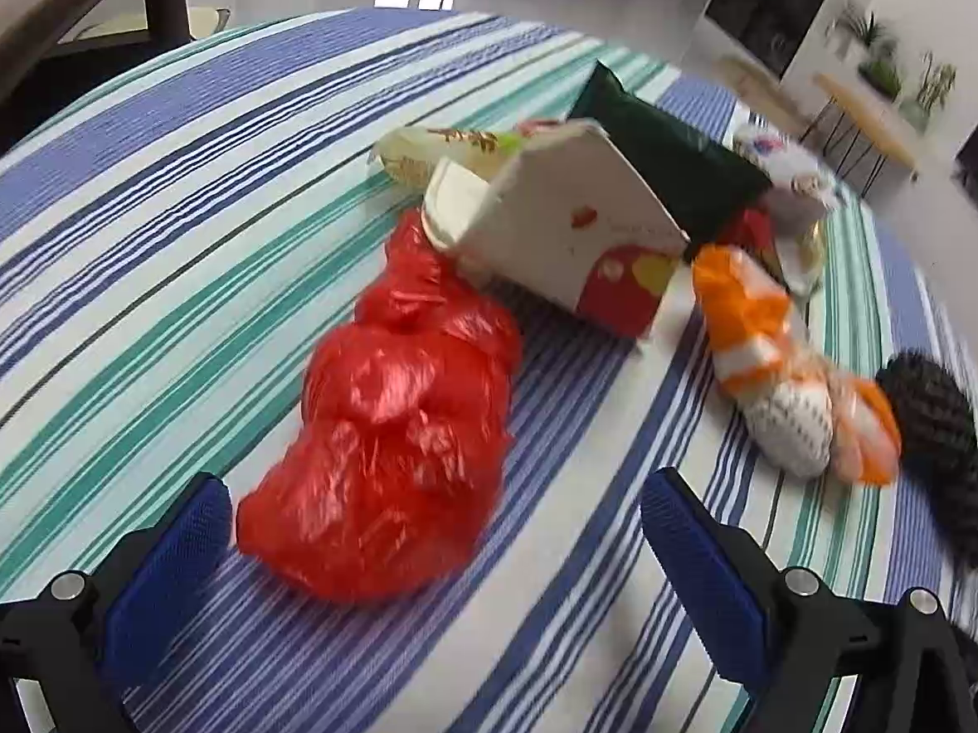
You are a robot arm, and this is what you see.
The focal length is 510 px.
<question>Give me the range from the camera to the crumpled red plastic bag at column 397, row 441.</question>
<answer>9.9 cm.</answer>
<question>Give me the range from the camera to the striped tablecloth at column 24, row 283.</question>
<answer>13.5 cm.</answer>
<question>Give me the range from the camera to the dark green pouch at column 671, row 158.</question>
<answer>16.6 cm.</answer>
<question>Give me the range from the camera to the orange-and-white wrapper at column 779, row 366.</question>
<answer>13.7 cm.</answer>
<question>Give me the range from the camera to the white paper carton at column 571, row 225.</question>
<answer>12.2 cm.</answer>
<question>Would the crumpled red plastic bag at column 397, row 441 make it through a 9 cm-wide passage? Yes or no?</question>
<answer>Yes.</answer>
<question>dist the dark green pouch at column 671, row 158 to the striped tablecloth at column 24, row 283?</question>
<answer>23.9 cm.</answer>
